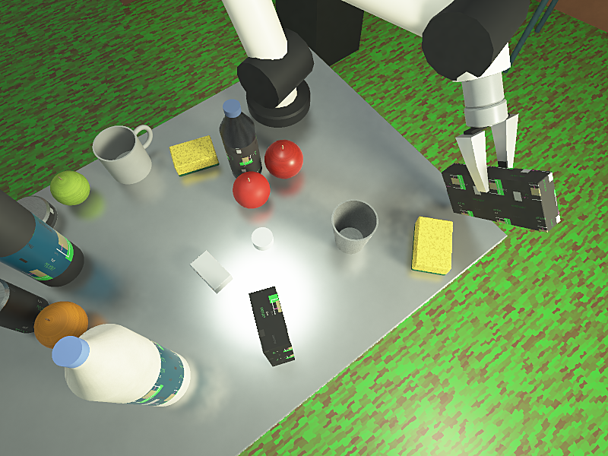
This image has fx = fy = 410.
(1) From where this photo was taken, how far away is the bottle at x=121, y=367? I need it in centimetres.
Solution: 46.7 cm.
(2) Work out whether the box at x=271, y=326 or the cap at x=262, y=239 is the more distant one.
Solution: The cap.
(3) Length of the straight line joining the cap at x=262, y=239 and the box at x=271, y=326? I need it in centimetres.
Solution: 25.0 cm.
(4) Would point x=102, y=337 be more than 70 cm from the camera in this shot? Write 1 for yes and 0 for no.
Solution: 0
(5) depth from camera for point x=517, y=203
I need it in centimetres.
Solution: 66.6 cm.
